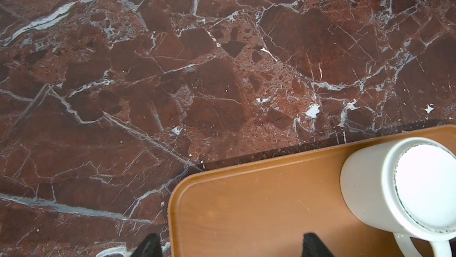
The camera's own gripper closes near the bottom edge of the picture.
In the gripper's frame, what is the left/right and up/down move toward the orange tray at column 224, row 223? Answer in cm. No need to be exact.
1 centimeter left and 14 centimeters down
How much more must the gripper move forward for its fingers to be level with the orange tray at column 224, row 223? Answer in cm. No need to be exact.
13 centimeters
